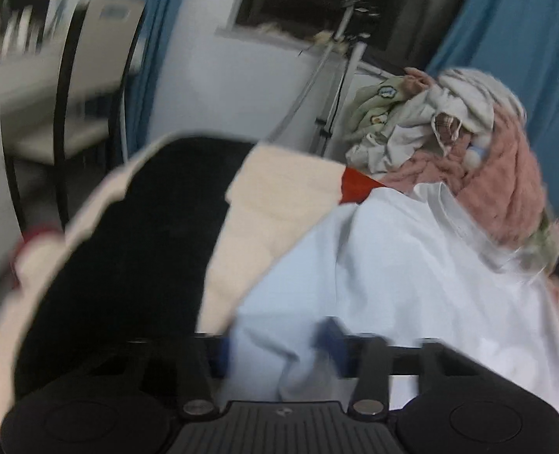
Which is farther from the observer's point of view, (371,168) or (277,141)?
(277,141)

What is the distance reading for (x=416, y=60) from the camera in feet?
3.987

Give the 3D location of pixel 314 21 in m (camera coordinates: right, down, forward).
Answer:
(0.171, -1.056, 1.202)

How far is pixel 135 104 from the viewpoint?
1275 mm

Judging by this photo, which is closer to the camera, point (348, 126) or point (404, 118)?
point (404, 118)

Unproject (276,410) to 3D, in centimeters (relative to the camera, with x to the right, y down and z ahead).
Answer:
(-0.1, 4.2, 5.7)

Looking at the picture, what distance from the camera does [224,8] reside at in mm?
1111

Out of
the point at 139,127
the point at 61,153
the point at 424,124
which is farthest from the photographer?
the point at 139,127

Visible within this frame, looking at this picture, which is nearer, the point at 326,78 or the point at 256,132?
the point at 326,78

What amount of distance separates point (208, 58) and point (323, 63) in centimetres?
58.1

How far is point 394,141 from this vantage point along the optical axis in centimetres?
98.1

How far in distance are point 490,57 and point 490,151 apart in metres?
0.646

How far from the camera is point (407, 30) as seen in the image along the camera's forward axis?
3.722 ft

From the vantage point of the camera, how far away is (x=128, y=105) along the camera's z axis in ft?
4.169

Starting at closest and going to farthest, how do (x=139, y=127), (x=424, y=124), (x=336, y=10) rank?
(x=424, y=124)
(x=336, y=10)
(x=139, y=127)

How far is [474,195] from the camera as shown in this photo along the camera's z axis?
2.661ft

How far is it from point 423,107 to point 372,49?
580 mm

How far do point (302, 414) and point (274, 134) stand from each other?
1.417 m

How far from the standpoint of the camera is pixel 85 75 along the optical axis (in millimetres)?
640

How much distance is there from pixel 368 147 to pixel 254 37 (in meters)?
0.777

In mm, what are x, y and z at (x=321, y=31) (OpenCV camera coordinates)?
(205, -1005, 1224)

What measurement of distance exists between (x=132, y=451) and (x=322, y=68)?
4.499ft

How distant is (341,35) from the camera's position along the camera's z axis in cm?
97.3
